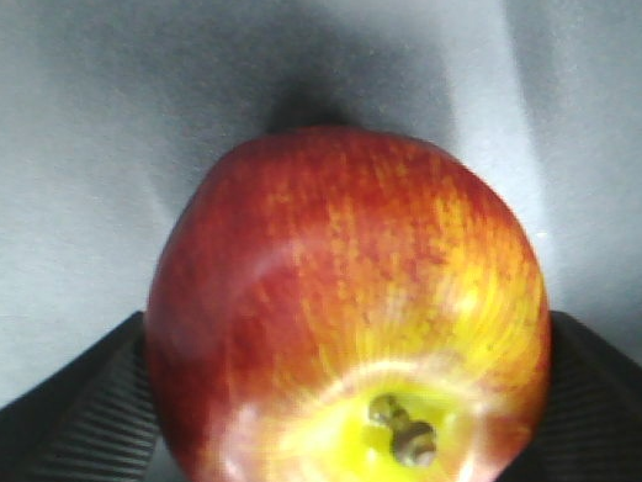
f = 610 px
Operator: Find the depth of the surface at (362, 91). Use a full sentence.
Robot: The surface at (362, 91) lies at roughly 15.2 centimeters from the camera.
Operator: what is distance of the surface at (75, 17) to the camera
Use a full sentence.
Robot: From the lens, the surface at (75, 17) is about 14.4 centimeters away.
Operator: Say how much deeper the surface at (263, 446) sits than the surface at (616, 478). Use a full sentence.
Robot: The surface at (263, 446) sits deeper in the scene than the surface at (616, 478), by 2.6 centimeters.
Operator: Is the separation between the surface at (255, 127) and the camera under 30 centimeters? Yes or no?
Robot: yes
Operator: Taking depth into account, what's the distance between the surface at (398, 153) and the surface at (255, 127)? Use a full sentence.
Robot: The distance from the surface at (398, 153) to the surface at (255, 127) is 6.4 centimeters.
